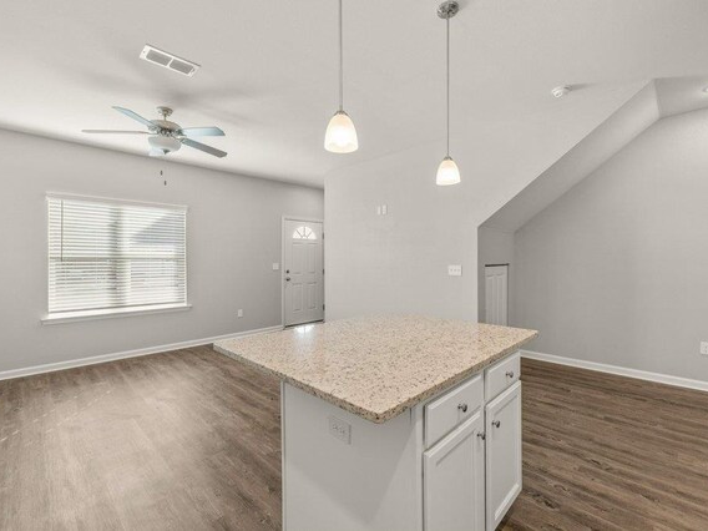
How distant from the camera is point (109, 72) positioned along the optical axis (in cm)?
261

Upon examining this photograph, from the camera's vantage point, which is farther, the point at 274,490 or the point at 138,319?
the point at 138,319

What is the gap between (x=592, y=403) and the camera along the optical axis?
3.00 metres

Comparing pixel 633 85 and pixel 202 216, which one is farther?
pixel 202 216

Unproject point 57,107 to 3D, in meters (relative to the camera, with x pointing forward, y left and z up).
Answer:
(3.23, 2.69, 1.44)

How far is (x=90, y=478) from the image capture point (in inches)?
83.5

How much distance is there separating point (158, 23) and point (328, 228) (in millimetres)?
3440

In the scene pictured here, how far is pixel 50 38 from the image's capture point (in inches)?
87.5

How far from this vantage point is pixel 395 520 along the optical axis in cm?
114

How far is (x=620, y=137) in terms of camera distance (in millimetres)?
3316

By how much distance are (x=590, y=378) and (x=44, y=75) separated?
556 cm

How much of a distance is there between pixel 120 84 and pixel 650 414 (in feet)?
16.4

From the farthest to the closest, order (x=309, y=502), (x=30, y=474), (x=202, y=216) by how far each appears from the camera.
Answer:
(x=202, y=216) > (x=30, y=474) > (x=309, y=502)

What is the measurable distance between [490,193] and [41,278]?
16.6 ft

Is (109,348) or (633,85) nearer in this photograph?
(633,85)

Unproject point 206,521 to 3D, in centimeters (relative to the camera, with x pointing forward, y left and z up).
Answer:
(176, 74, -129)

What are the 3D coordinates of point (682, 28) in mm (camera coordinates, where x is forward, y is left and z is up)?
(1992, -1937, 1398)

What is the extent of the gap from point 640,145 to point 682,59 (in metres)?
1.41

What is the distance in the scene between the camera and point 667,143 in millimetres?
3351

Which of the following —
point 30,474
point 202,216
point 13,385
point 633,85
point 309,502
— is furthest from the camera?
point 202,216

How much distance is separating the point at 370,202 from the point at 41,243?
12.7 ft

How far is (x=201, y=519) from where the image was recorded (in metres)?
1.78

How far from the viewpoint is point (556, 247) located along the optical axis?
412 cm
